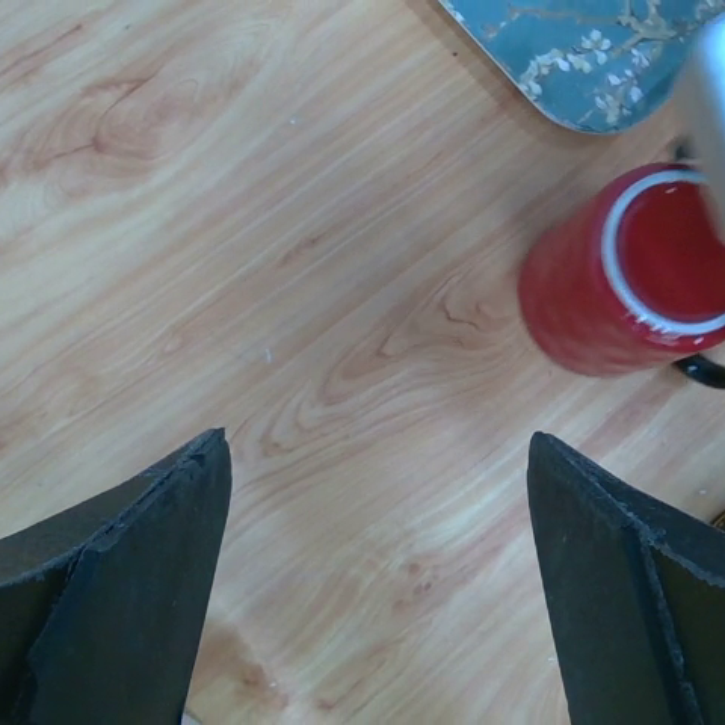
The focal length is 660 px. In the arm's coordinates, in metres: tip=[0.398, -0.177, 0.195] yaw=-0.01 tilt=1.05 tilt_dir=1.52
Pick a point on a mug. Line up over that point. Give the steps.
Mug: pixel (641, 293)
Going straight down, the gripper lands at: (354, 458)
Gap right in the image ≈ 0.111 m
Gap up in the image ≈ 0.064 m
Image right, in the arm's axes = (cos(yaw), sin(yaw)) = (cos(-0.01), sin(-0.01)) = (1.000, -0.010)
Image up, in the arm's axes = (-sin(yaw), cos(yaw)) = (0.010, 1.000)
Move = gap right × image right + gap up × image up = 0.111 × (1.000, -0.010) + 0.064 × (0.010, 1.000) = (0.112, 0.063) m
Target = tip + move = (0.398, -0.177) + (0.112, 0.063) = (0.510, -0.114) m
Distance to move = √(0.112² + 0.063²) = 0.129 m
Already lined up (within 0.02 m)? 0.129 ≥ 0.02, so no
